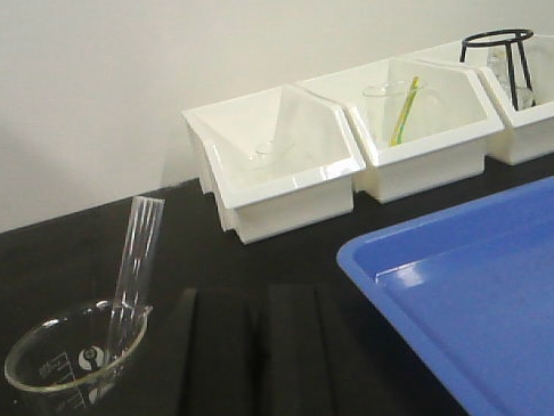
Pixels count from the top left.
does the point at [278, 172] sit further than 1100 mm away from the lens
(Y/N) N
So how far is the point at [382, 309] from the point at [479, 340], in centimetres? 6.7 cm
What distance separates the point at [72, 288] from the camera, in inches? 22.8 in
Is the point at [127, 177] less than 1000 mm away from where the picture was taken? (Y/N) Y
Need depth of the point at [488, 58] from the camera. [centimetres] 69.4 cm
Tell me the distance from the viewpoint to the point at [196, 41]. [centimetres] 76.2 cm
